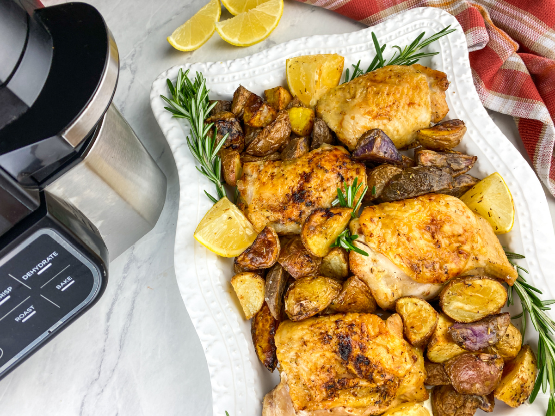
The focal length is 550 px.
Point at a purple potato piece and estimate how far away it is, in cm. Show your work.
Location: (416, 183)
Edges: (382, 191), (451, 175)
Size in pixels = sqrt((451 - 382)**2 + (191 - 175)**2) = 71 px
Physical size ~ 5.4 cm
Distance = focal length * physical size / size in pixels = 550 * 5.4 / 71 = 41.8 cm
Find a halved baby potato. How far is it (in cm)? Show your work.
Location: (472, 298)
Edges: (439, 302), (506, 294)
Size in pixels = sqrt((506 - 439)**2 + (302 - 294)**2) = 67 px
Physical size ~ 4.8 cm
Distance = focal length * physical size / size in pixels = 550 * 4.8 / 67 = 39.4 cm
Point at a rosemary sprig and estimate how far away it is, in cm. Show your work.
Location: (196, 116)
Edges: (180, 68), (221, 198)
Size in pixels = sqrt((221 - 180)**2 + (198 - 68)**2) = 136 px
Physical size ~ 11.1 cm
Distance = focal length * physical size / size in pixels = 550 * 11.1 / 136 = 44.9 cm
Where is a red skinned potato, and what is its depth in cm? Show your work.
Location: (475, 372)
Edges: (447, 374), (502, 371)
Size in pixels = sqrt((502 - 447)**2 + (374 - 371)**2) = 55 px
Physical size ~ 3.9 cm
Distance = focal length * physical size / size in pixels = 550 * 3.9 / 55 = 39.0 cm
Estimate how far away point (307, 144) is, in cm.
44.7
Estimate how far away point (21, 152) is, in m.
0.28
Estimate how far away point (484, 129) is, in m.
0.45
